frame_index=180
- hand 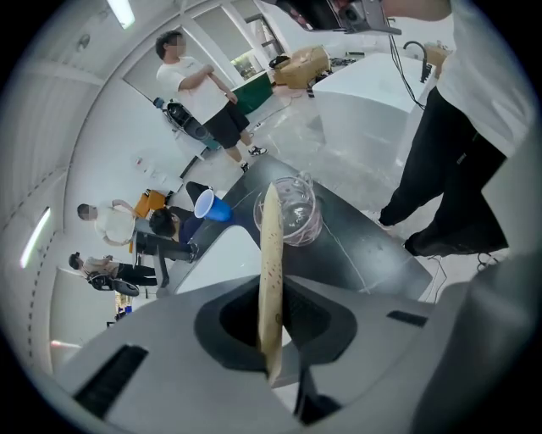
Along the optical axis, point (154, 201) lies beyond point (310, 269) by 204 cm.
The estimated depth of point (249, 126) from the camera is 201 cm.
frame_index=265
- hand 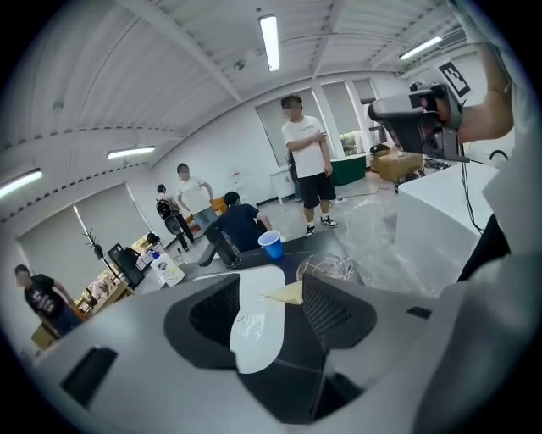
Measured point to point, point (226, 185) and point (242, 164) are 75 cm apart.
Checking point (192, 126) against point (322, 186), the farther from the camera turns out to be point (192, 126).
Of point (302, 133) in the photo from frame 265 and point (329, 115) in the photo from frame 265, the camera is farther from point (329, 115) in the photo from frame 265.
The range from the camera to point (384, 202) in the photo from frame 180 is 78 cm.
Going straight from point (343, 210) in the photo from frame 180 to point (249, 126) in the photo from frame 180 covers 244 cm.
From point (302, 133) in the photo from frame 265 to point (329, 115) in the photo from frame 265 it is 254 cm.
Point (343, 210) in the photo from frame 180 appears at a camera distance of 20 cm.
